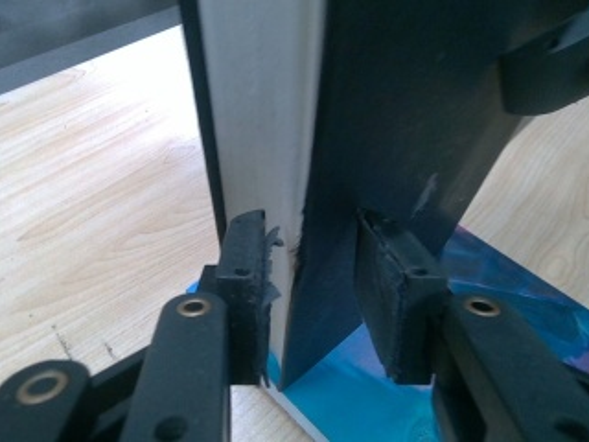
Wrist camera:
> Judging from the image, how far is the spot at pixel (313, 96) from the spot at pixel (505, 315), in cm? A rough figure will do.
About 5 centimeters.
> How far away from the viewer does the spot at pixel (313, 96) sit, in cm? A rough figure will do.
About 8 centimeters.
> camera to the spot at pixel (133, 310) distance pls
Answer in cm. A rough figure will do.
About 26 centimeters.
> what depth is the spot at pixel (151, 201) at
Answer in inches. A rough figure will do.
About 12 inches.
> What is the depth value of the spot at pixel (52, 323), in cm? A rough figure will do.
About 25 centimeters.
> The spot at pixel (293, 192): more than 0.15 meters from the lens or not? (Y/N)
N.
